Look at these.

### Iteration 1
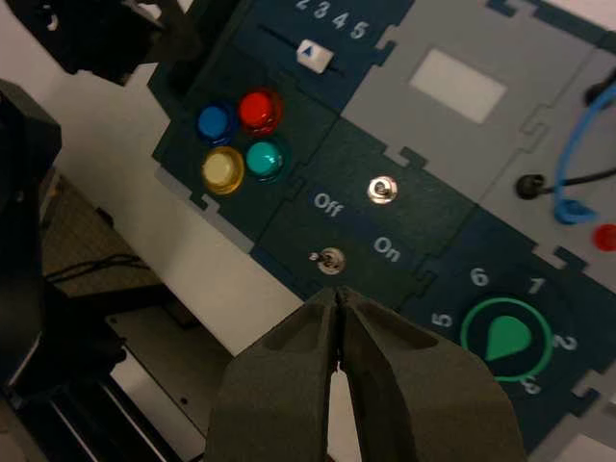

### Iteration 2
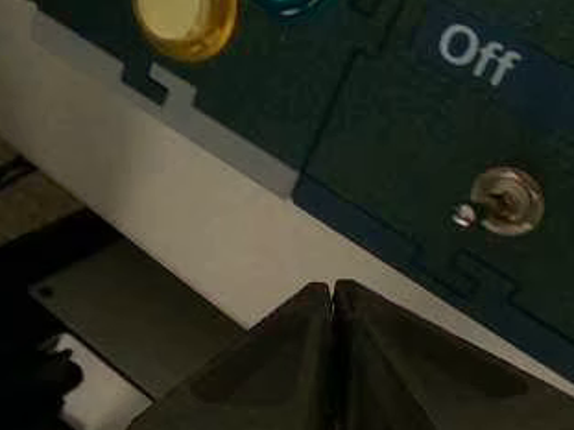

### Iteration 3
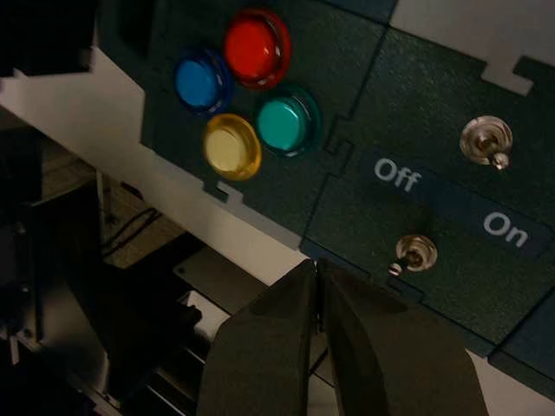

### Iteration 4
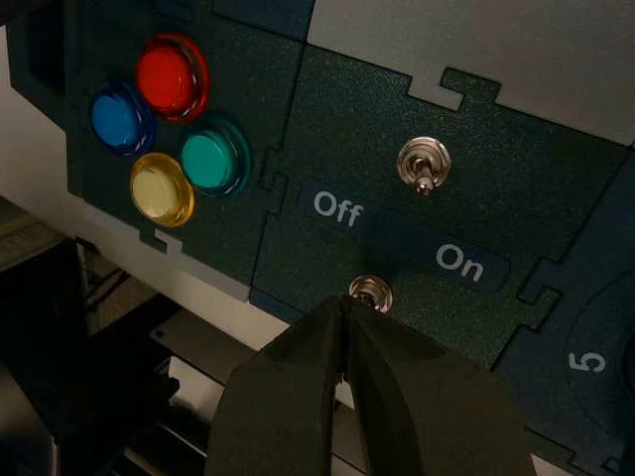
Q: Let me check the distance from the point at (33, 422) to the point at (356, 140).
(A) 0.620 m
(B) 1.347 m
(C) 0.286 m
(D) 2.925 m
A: (C)
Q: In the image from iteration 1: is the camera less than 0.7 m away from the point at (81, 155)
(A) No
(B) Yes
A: (B)
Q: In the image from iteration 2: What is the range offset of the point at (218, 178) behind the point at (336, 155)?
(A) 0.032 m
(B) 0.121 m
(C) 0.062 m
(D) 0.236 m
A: (B)
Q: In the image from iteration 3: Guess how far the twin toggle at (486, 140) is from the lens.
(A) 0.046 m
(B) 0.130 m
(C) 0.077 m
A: (B)
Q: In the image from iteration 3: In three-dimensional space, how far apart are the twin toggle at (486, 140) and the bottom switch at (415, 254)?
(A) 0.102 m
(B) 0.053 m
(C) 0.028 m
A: (B)
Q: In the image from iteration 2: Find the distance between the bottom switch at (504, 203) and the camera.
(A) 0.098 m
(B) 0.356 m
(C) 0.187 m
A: (C)
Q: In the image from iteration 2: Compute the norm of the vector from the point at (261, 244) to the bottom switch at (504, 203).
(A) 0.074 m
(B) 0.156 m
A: (B)
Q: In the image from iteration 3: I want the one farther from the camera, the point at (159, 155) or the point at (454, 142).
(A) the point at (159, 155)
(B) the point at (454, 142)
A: (A)
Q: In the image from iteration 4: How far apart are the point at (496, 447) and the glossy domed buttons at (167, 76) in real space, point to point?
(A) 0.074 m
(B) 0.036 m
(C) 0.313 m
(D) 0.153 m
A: (D)
